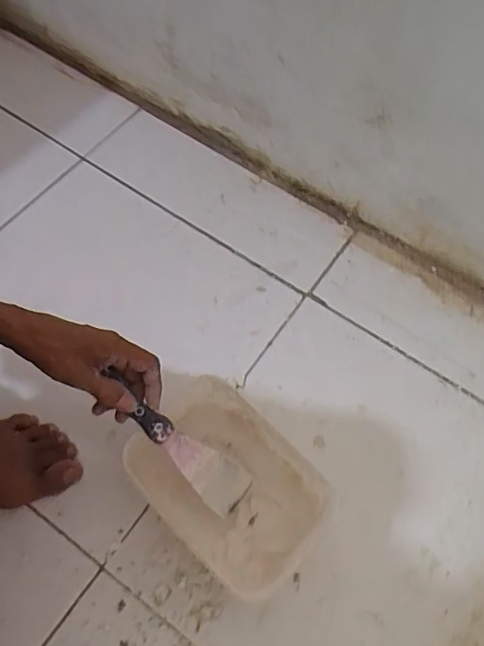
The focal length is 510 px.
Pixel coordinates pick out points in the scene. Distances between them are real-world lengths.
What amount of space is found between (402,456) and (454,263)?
277mm

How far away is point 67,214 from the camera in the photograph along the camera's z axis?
0.757 metres

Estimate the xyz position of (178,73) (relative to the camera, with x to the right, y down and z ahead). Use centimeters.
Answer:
(-9.6, -38.0, 77.9)

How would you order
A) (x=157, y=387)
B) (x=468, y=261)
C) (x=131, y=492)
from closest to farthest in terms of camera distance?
(x=157, y=387) < (x=131, y=492) < (x=468, y=261)

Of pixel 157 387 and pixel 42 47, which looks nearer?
pixel 157 387

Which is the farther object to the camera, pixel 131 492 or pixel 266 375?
pixel 266 375

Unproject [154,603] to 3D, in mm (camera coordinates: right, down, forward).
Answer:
(-88, 281, 512)

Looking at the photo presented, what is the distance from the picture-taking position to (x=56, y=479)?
0.546 metres

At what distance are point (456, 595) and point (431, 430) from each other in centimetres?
17.1

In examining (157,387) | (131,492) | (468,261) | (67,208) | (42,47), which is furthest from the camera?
(42,47)

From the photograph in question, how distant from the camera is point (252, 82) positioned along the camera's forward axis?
703 mm

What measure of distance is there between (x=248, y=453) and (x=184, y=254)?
299mm

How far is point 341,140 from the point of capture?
68.8 centimetres

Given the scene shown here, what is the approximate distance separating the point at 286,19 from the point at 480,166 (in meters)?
0.268

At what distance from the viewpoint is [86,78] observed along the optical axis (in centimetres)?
89.7

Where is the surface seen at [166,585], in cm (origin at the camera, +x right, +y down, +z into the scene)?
(-7.7, 26.7, 51.9)

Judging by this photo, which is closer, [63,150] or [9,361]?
[9,361]

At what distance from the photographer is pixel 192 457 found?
516mm

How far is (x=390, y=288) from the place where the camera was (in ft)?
2.294

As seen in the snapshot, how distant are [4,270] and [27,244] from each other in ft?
0.168

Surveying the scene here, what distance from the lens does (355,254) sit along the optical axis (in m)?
0.721

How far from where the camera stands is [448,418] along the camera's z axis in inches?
23.99

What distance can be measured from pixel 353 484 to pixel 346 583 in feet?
0.327
